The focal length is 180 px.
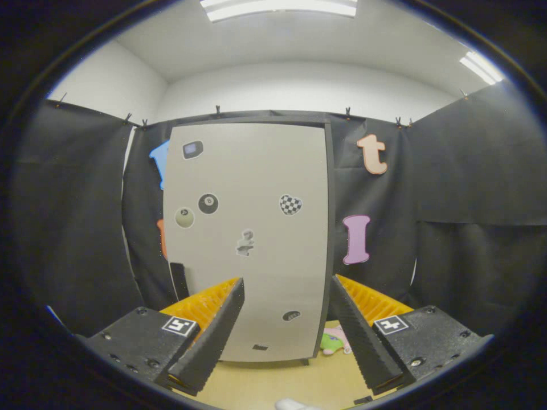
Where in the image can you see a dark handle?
(178, 281)

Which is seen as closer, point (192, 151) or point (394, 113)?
point (192, 151)

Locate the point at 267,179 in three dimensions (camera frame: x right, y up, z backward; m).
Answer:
(-0.012, 0.060, -0.374)

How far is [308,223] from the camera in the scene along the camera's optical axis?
37.9 centimetres

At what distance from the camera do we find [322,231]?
381 mm

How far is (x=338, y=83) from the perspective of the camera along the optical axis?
0.99 m

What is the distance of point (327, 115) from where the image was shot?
3.147 feet

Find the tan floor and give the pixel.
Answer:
(276,382)

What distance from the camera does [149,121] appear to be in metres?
0.99

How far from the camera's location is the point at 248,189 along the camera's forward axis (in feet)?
1.21

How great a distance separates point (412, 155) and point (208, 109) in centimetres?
139.4

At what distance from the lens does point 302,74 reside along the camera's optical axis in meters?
1.01

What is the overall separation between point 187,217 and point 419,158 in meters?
1.23

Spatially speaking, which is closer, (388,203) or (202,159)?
(202,159)

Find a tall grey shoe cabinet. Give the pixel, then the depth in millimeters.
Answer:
(253, 188), 371 millimeters

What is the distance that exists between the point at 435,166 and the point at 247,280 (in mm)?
1118

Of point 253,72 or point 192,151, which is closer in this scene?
point 192,151

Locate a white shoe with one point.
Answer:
[296, 405]

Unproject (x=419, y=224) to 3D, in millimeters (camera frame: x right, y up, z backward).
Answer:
(879, -129, -840)

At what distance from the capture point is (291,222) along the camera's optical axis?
37.6 centimetres

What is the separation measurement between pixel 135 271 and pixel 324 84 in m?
1.94
